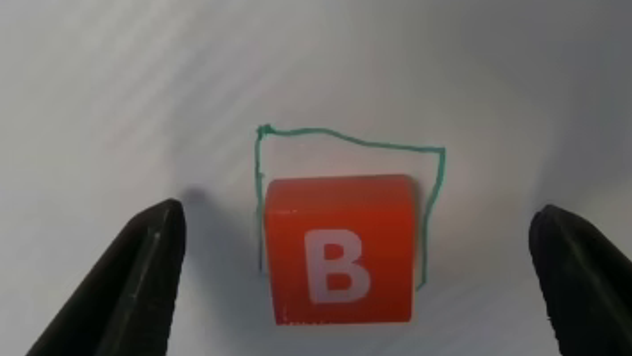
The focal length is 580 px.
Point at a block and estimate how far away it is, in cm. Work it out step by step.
Location: (340, 221)
Endpoints: (268, 251), (416, 248)
Size in the image = √((416 − 268)² + (251 − 248)²) = 148 px
Physical size ≈ 3.0 cm
Depth = focal length × physical size / size in the image = 580 × 3.0 / 148 = 11.8 cm
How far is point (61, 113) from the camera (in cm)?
12.0
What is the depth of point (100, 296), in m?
0.095
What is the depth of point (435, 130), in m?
0.118
